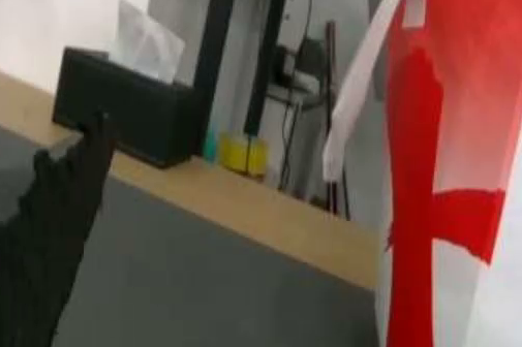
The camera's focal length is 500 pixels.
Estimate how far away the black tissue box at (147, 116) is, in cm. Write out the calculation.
Real size ≈ 22.9 cm
Edges: (58, 82), (196, 135)
Size in pixels = √((196 − 58)² + (135 − 82)²) = 148 px
Distance from the camera = focal length × real size ÷ size in pixels = 500 × 22.9 ÷ 148 = 77.4 cm
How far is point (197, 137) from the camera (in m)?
0.908
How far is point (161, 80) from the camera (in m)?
0.808
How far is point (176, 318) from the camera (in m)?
0.425
